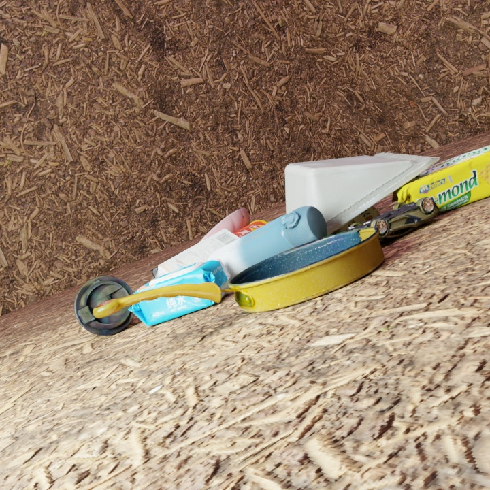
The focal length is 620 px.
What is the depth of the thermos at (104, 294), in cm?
101.1
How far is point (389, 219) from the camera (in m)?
0.88
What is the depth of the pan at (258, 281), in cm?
74.0
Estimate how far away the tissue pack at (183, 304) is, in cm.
92.9
